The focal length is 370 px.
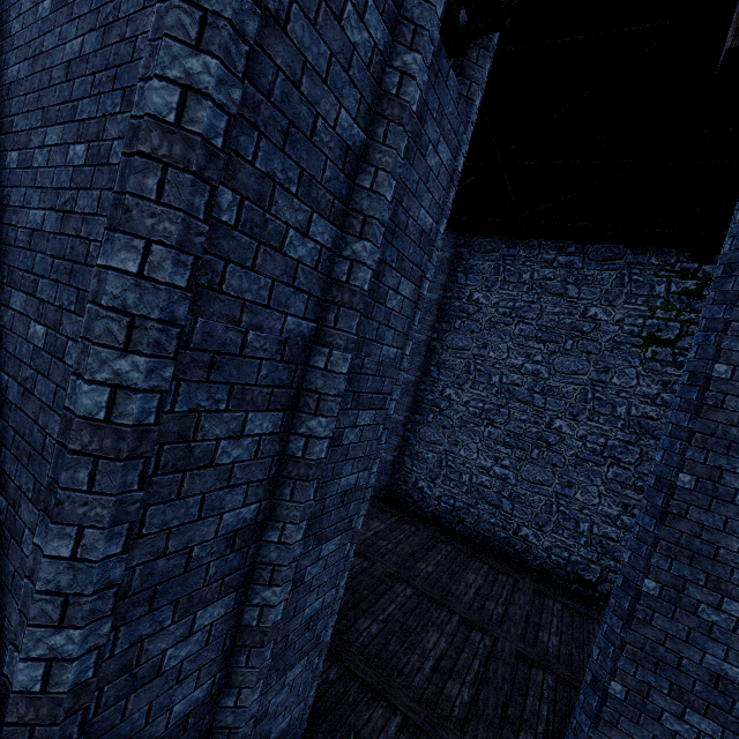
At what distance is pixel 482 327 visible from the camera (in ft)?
41.0

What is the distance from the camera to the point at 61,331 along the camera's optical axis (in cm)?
285

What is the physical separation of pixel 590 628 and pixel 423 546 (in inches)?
171

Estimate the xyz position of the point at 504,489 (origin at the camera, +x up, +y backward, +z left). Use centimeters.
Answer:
(-379, -1170, -426)

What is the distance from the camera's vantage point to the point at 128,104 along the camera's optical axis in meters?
2.64

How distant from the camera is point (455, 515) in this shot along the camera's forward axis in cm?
1238

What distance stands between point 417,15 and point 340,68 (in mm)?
1001

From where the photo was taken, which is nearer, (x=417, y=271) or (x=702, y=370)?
(x=417, y=271)

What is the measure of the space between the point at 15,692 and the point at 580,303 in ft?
42.1

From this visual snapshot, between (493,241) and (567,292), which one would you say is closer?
(567,292)

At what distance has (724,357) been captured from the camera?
4.78 metres

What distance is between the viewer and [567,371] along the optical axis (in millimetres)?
11117

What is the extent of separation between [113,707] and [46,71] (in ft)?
17.2

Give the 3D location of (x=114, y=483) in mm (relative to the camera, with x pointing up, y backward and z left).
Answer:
(-590, -1917, 1321)

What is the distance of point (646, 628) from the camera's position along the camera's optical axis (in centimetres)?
493

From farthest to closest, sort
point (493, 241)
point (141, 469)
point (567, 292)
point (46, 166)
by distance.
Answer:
point (493, 241) → point (567, 292) → point (46, 166) → point (141, 469)

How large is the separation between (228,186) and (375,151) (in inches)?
55.2

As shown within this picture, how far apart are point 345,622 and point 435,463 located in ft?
21.9

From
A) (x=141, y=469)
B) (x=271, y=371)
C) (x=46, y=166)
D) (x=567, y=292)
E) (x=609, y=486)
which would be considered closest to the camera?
(x=141, y=469)

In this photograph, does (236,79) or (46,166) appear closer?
(236,79)

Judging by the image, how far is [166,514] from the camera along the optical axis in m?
2.23

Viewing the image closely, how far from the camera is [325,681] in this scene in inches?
223

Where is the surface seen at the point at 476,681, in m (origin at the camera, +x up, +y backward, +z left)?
(-5.45, -6.45, -1.86)
